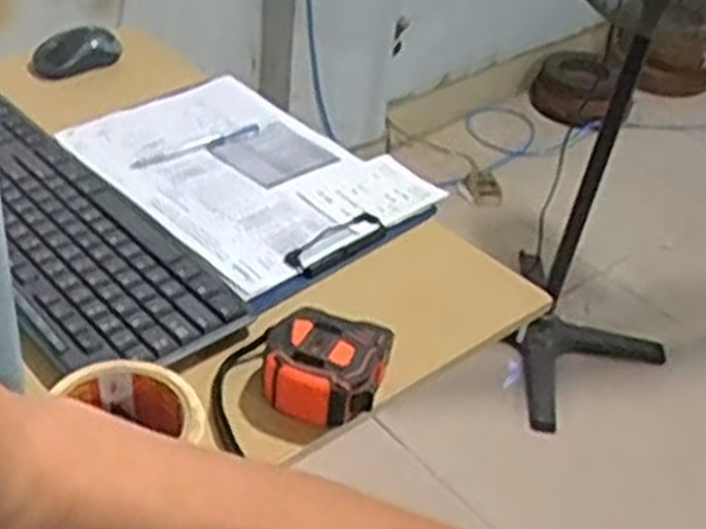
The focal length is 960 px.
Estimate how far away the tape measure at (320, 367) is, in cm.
63.3
